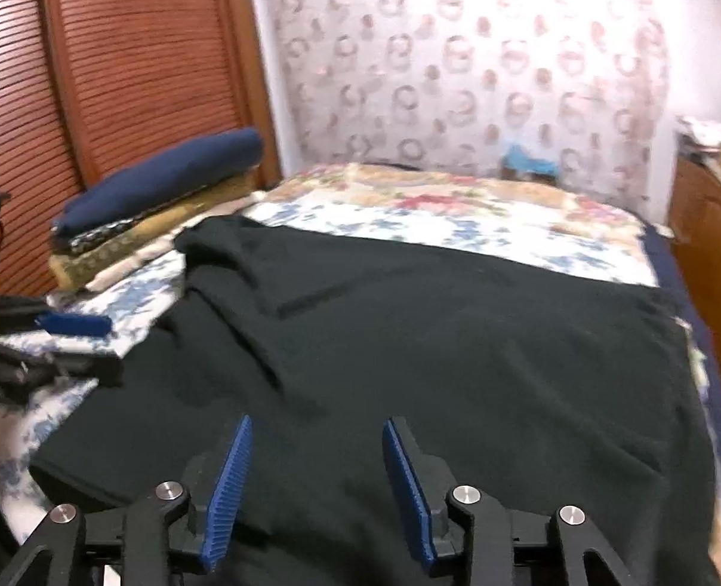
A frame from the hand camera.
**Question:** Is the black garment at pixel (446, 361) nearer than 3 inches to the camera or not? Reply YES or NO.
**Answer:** NO

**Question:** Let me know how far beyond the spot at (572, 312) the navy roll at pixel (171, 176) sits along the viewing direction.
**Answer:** 6.5 inches.

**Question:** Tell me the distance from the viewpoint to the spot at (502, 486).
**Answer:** It's about 5.3 inches away.

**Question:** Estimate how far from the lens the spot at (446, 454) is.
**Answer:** That's 6.1 inches.

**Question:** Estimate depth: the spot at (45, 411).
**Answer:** The camera is 8.1 inches from the spot at (45, 411).

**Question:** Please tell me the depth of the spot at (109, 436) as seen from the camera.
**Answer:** Close to 6.3 inches.

